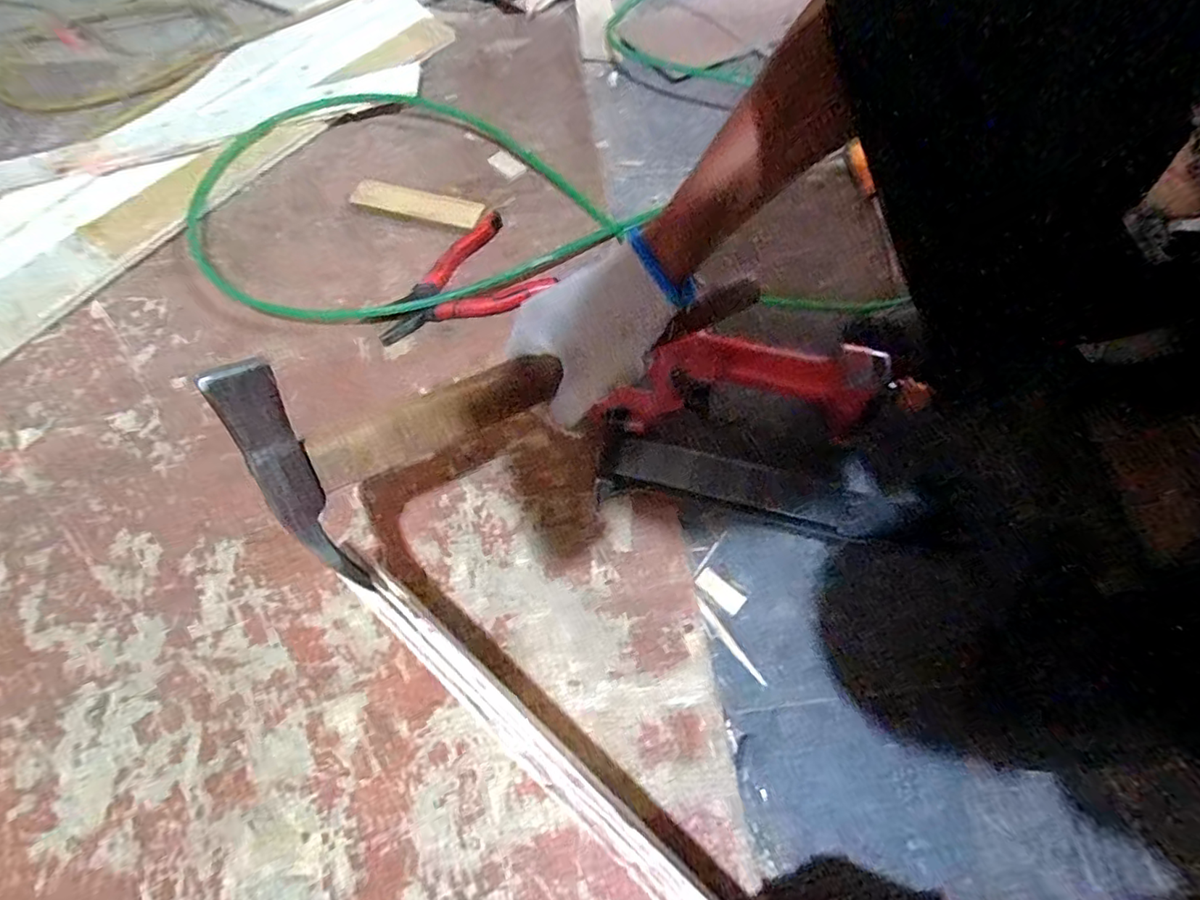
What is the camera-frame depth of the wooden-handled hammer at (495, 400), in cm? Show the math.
Edge pixels: (195, 384), (761, 293)
Real span across the view ≈ 36.3 cm
Apparent span = √((761 - 195)² + (384 - 293)²) = 573 px
Focal length ≈ 550 px
Distance from the camera = focal length · real span / apparent span = 550 · 36.3 / 573 = 34.8 cm
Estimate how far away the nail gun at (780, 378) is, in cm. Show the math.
Edge pixels: (598, 475), (929, 503)
Real span across the view ≈ 27.7 cm
Apparent span = √((929 - 598)² + (503 - 475)²) = 332 px
Distance from the camera = focal length · real span / apparent span = 550 · 27.7 / 332 = 45.9 cm
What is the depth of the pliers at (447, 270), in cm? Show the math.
Edge pixels: (380, 336), (500, 230)
Real span across the view ≈ 16.2 cm
Apparent span = √((500 - 380)² + (336 - 230)²) = 160 px
Distance from the camera = focal length · real span / apparent span = 550 · 16.2 / 160 = 55.7 cm
